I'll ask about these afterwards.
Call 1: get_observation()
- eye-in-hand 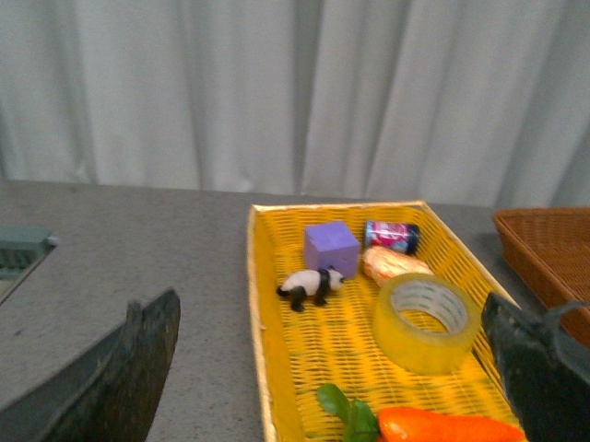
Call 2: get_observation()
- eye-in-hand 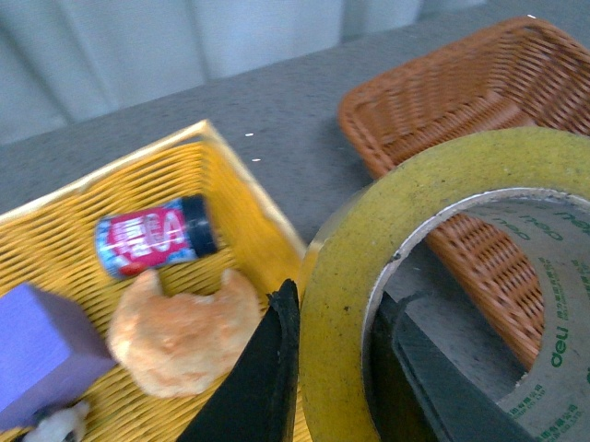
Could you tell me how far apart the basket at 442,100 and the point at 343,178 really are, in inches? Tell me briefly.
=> Roughly 5.0 inches in a straight line.
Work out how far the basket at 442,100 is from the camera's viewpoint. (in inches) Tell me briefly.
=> That's 14.0 inches.
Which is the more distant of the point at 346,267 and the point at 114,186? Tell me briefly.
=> That would be the point at 114,186.
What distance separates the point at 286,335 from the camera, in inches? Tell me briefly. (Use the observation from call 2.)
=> Roughly 3.0 inches.
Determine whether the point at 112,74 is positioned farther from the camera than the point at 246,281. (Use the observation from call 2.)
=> yes
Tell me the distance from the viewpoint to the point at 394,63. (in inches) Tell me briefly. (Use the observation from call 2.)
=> About 16.4 inches from the camera.
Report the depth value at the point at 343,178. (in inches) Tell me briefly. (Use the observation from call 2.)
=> Maybe 13.4 inches.
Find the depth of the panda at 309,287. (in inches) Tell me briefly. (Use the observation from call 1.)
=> Maybe 17.7 inches.
